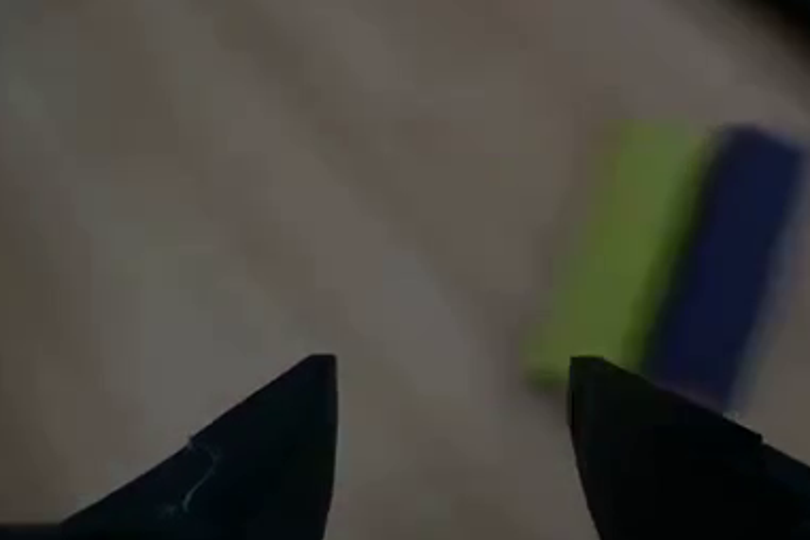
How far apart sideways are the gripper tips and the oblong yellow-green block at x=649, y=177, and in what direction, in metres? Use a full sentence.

The left/right gap between the gripper fingers and the oblong yellow-green block at x=649, y=177 measures 0.058 m to the right.

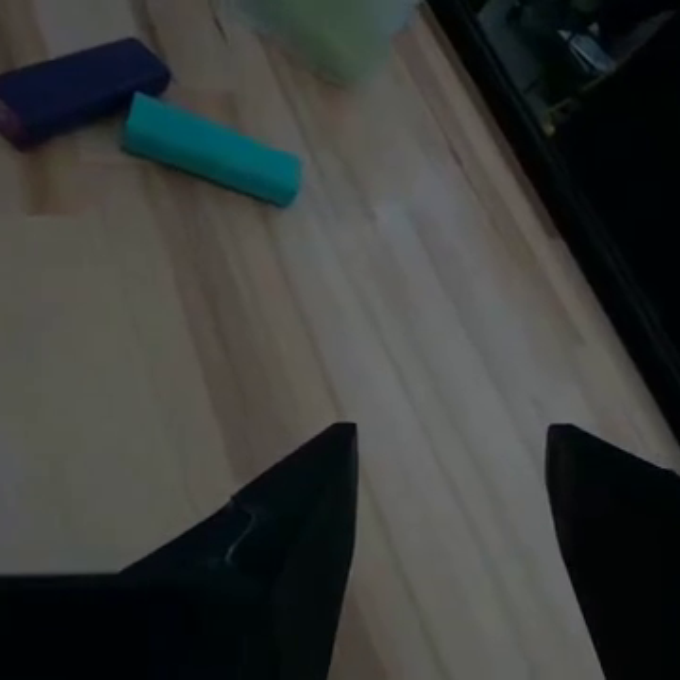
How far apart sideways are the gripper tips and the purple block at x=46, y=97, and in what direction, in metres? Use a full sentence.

The left/right gap between the gripper fingers and the purple block at x=46, y=97 measures 0.141 m to the left.

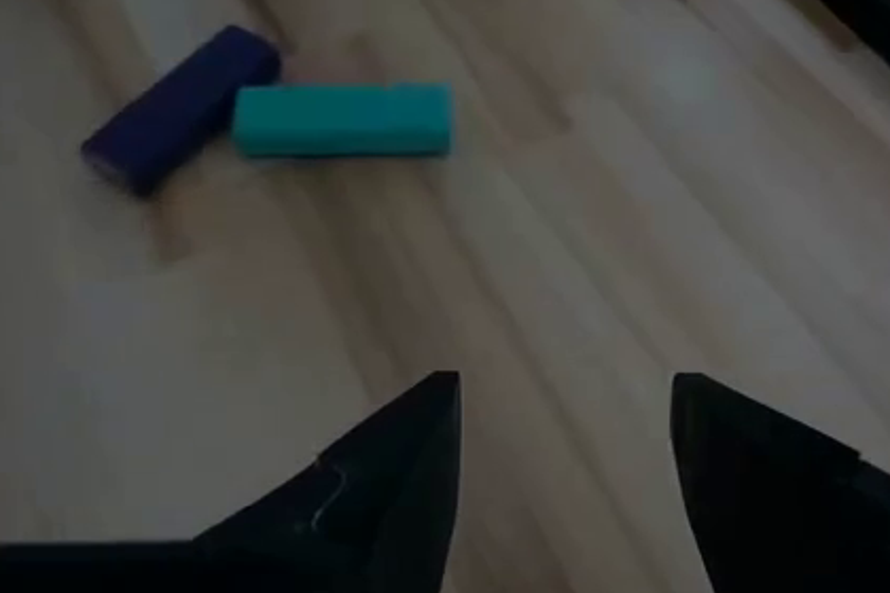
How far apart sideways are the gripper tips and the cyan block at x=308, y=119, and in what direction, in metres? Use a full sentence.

The left/right gap between the gripper fingers and the cyan block at x=308, y=119 measures 0.079 m to the left.

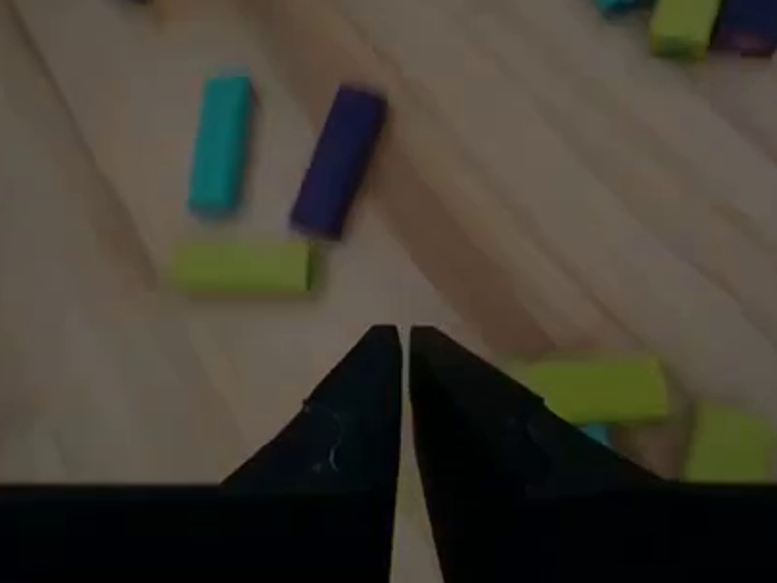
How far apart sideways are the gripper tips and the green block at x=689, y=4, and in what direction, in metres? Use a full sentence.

The left/right gap between the gripper fingers and the green block at x=689, y=4 measures 0.136 m to the right.

